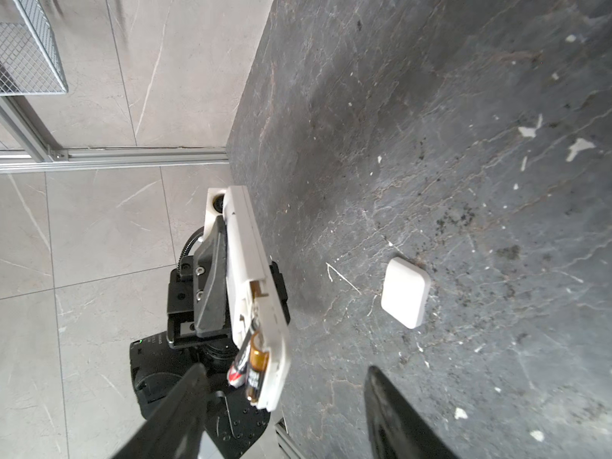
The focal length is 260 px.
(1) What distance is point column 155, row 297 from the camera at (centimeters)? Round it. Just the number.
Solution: 61
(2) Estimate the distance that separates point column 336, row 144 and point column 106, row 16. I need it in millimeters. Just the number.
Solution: 388
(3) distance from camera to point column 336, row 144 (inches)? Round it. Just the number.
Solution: 12
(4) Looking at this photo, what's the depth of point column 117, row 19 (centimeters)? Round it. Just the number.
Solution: 36
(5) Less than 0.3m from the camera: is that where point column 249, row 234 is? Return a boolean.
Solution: True
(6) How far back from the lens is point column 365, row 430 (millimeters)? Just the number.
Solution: 337
